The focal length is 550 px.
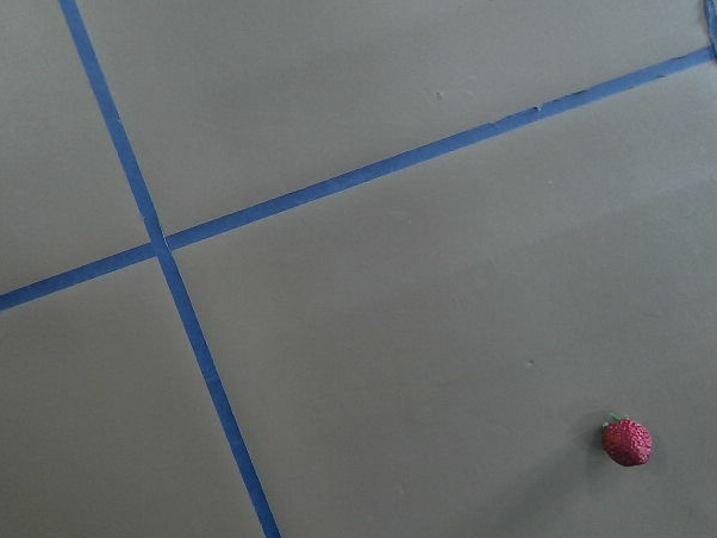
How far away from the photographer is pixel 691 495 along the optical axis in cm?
39.0

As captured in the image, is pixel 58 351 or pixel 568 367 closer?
pixel 58 351

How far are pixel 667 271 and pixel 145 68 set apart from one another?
1.227ft

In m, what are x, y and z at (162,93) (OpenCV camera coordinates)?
(-0.126, -0.113, 0.357)

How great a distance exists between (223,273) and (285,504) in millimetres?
161

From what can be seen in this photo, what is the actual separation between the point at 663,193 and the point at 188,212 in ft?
1.052

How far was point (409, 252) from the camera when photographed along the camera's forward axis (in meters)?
0.371

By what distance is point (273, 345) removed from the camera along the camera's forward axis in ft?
1.203

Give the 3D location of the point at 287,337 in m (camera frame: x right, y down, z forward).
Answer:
(-0.047, 0.046, 0.367)

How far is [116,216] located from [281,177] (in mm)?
109

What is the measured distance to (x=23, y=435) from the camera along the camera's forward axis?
14.06 inches

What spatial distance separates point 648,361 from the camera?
0.385m

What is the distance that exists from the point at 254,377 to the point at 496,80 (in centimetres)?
25.5

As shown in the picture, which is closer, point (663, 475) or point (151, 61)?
point (151, 61)

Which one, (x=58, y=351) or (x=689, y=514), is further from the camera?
(x=689, y=514)

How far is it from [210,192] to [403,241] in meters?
0.131

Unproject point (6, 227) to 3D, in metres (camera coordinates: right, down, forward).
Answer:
(-0.225, -0.026, 0.353)

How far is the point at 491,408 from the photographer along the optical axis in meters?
0.378

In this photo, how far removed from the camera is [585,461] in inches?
15.13

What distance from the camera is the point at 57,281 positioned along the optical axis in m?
0.356

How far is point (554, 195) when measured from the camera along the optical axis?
1.234ft
